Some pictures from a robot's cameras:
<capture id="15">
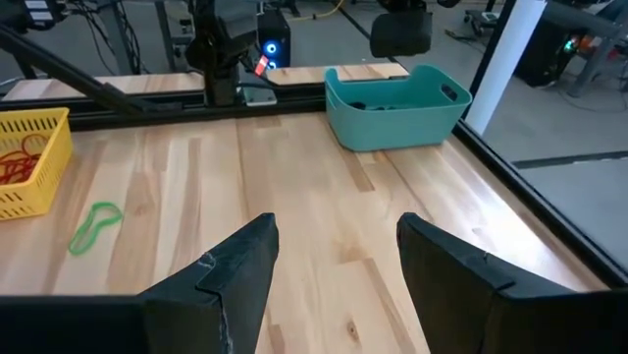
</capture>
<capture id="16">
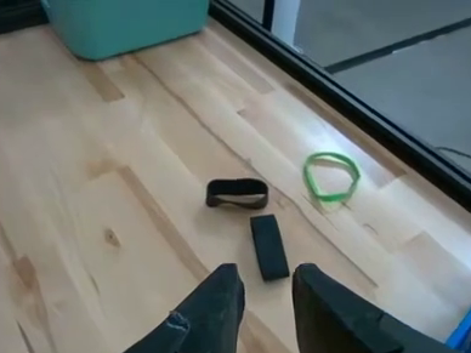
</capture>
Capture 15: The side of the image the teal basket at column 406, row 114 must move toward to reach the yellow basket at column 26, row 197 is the left.
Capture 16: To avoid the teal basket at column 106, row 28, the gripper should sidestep right.
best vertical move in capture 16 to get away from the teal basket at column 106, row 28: down
